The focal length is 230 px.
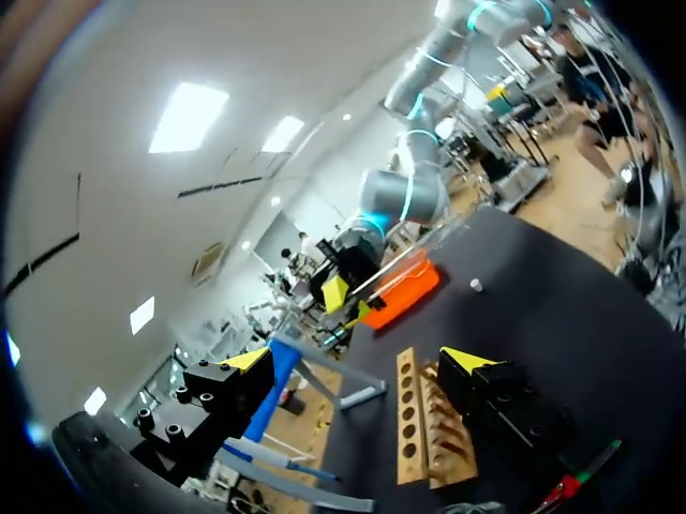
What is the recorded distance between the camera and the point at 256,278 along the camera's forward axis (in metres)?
5.86

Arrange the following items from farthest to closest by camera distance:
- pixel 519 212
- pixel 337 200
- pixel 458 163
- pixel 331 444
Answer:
pixel 337 200
pixel 458 163
pixel 519 212
pixel 331 444

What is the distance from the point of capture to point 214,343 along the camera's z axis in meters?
3.85

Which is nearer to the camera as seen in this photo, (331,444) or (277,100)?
(331,444)

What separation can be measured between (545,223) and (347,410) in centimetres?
186.1

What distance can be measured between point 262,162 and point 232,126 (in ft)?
4.03

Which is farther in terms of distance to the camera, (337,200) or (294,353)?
(337,200)

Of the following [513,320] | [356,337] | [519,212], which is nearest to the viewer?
[513,320]

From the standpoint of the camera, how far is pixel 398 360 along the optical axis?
37.8 centimetres

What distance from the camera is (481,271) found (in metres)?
0.50

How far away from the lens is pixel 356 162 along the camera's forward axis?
495.0 centimetres

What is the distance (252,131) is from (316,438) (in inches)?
131.08

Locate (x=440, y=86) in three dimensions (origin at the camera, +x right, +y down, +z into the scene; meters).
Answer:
(2.038, -4.348, 3.848)

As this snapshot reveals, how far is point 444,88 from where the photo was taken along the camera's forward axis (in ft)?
12.66

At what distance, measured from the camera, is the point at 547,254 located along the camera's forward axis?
33.4 cm

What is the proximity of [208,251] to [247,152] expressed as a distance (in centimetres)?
206.9

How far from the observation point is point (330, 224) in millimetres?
5667

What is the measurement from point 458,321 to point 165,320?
16.690 feet

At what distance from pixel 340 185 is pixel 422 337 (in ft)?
17.09

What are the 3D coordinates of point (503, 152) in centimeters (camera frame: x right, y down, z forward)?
(163.1, -127.0, 186.9)

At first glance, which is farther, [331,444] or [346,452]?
[331,444]

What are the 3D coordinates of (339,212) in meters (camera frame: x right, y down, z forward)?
(-0.376, -1.371, 5.507)

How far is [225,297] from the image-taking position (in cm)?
480.8
